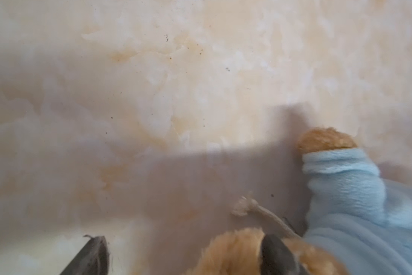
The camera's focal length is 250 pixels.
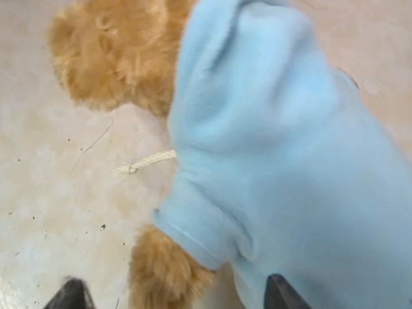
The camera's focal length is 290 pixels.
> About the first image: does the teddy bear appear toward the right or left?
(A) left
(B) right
(B)
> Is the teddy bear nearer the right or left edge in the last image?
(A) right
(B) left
(B)
